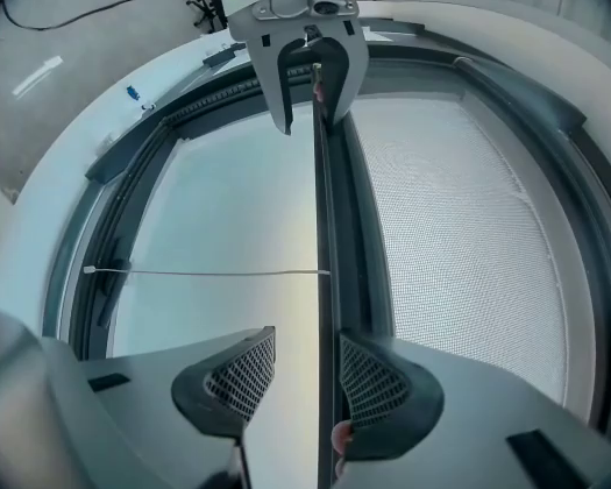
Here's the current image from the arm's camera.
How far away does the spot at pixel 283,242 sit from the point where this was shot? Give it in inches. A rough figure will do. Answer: About 9 in from the camera.
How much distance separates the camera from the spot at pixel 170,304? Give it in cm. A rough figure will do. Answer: The depth is 22 cm.
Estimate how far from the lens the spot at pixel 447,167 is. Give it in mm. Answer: 213 mm.
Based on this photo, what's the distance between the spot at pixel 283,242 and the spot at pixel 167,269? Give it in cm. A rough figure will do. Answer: I'd say 21 cm.
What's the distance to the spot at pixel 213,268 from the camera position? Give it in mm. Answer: Maybe 225 mm.
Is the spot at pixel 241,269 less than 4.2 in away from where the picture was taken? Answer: nope
